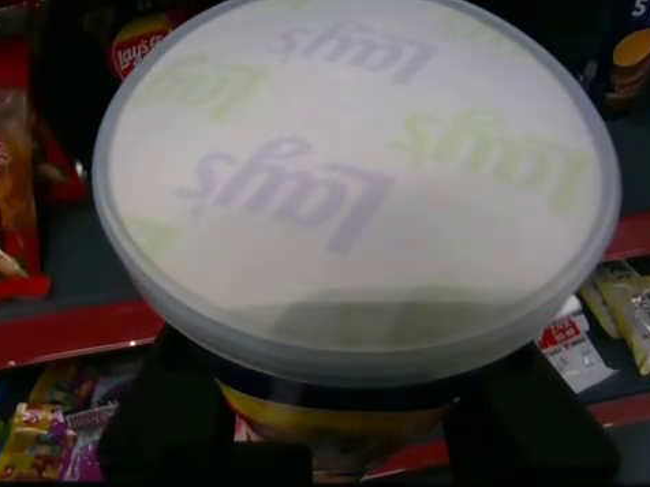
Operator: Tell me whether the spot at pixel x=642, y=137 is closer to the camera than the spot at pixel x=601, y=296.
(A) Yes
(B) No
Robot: (A)
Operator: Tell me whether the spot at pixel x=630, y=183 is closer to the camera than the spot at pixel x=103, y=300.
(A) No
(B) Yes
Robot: (A)
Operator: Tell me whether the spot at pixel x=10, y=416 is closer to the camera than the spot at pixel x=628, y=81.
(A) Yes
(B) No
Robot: (B)
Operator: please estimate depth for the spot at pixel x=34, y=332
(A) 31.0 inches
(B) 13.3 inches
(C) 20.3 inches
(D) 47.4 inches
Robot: (B)
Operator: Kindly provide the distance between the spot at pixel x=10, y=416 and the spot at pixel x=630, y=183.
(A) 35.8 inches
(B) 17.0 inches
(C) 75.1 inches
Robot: (A)
